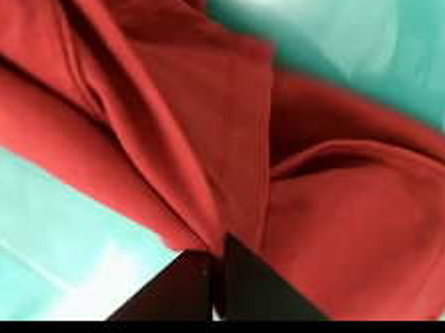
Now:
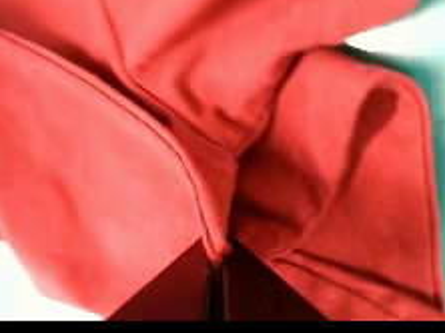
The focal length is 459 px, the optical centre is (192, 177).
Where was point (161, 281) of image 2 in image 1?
on the gripper
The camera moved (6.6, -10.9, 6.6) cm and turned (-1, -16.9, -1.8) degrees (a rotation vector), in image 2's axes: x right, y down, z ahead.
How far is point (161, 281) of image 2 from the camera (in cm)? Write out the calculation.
Match in image 1: it moves with the camera, so can't triangulate
Depth by eye ~ 12.3 cm
